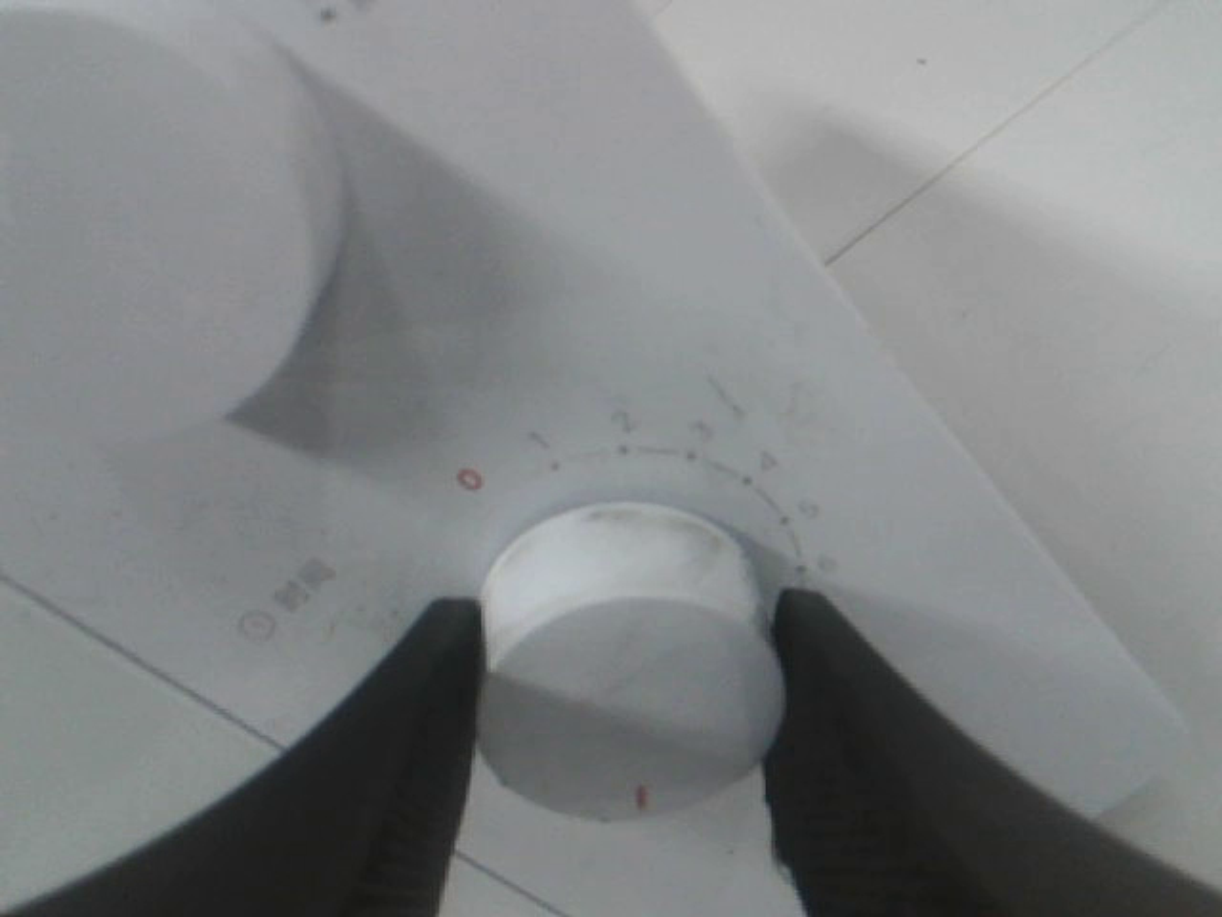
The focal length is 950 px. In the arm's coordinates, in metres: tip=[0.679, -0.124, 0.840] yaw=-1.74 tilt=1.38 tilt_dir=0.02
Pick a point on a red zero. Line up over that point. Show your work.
Red zero: at (468, 480)
Going straight down, the gripper lands at: (613, 670)
Offset right in the picture ≈ 0.007 m (measured in the arm's xy plane; from this camera angle, the point appears left of the landing spot)
Offset up in the picture ≈ 0.004 m
Picture right, in the arm's axes = (cos(yaw), sin(yaw)) = (cos(-1.74), sin(-1.74)) = (-0.168, -0.986)
Picture up, in the arm's axes = (-sin(yaw), cos(yaw)) = (0.986, -0.168)
Move = offset right × picture right + offset up × picture up = 0.007 × (-0.168, -0.986) + 0.004 × (0.986, -0.168) = (0.003, -0.008) m
New position = tip + move = (0.679, -0.124) + (0.003, -0.008) = (0.682, -0.132) m
Length of the move = √(0.003² + (-0.008)²) = 0.009 m
Lined up to begin with (within 0.02 m)? 0.009 < 0.02, so yes
